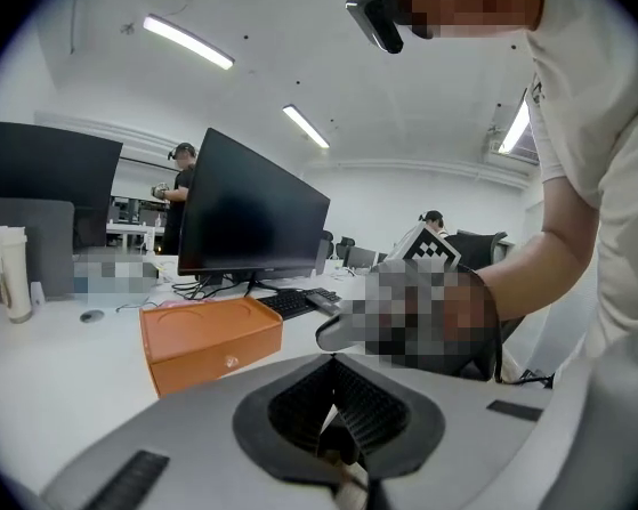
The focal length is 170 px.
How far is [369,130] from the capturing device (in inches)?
122.10

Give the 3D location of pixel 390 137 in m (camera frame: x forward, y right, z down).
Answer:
(3.112, 1.462, -2.513)

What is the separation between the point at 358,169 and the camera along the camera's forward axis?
3.759m

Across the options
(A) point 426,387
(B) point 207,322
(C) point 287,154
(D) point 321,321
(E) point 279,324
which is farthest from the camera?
(C) point 287,154

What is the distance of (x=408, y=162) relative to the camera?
2923mm

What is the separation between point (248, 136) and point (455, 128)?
3.992 m

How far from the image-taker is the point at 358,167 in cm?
376.2

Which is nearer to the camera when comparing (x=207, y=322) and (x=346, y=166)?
(x=207, y=322)

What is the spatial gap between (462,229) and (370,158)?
8.176ft

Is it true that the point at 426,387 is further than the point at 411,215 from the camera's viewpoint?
No

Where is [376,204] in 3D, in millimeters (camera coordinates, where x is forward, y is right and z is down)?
(3530, 1208, -1093)

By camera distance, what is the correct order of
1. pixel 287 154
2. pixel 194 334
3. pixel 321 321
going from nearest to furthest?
pixel 194 334 < pixel 321 321 < pixel 287 154

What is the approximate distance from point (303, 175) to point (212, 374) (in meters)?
4.920

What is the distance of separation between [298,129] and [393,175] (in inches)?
90.59

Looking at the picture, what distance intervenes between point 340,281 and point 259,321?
0.897 meters

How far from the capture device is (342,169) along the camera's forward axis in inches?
155.72

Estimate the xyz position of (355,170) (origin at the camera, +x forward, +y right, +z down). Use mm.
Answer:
(3797, 827, -1990)

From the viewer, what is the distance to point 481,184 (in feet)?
8.107

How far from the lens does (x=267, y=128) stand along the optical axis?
3431 mm

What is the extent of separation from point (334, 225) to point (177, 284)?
3632 mm

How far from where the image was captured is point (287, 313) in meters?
0.515

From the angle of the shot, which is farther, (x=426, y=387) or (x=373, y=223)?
(x=373, y=223)

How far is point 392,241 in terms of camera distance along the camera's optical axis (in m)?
3.329
